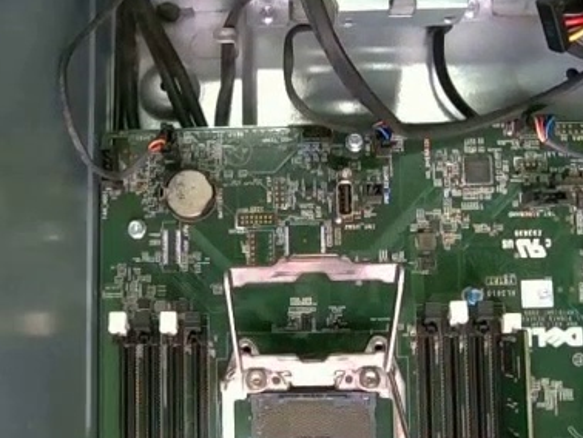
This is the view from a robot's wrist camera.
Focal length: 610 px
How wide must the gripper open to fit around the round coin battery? About 22 millimeters
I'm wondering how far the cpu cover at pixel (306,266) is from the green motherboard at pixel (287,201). About 31 millimeters
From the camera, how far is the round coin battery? About 260 millimeters
